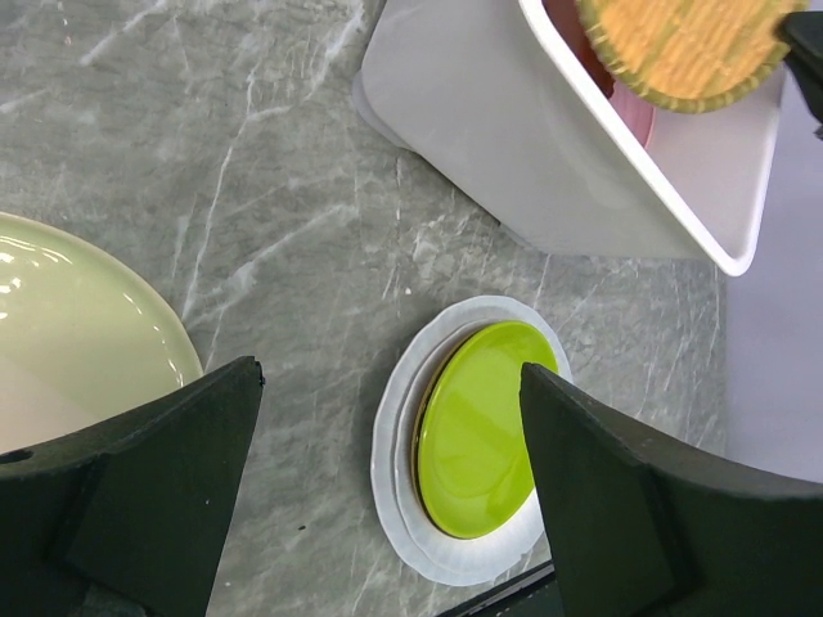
Is the woven plate at <692, 57> within a radius of 50 cm around the gripper fingertips? Answer yes or no.
Answer: Yes.
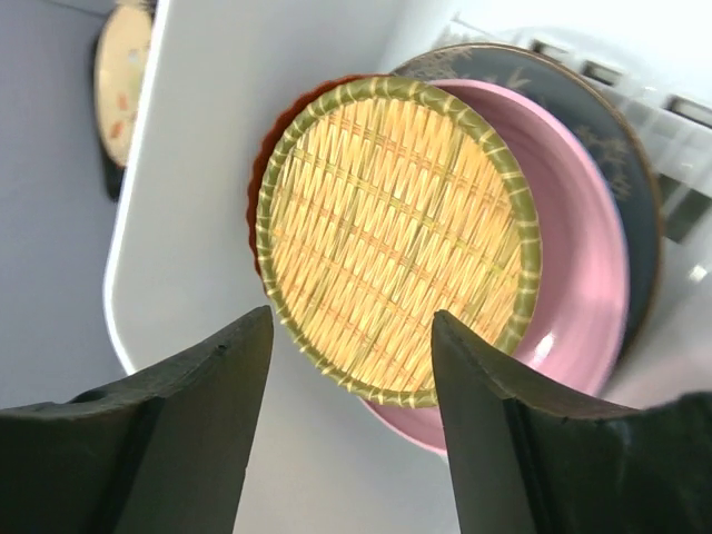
Is the woven plate at <396, 214> within a radius of 6.7 cm around the gripper fingertips? Answer yes or no.
Answer: No.
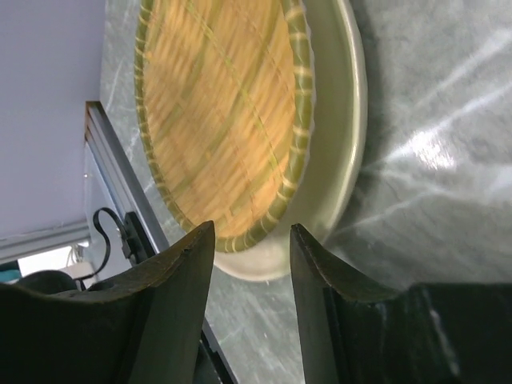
Is the woven plate at <225, 91> within a radius of 3 cm around the gripper fingertips? Answer yes or no.
Answer: No.
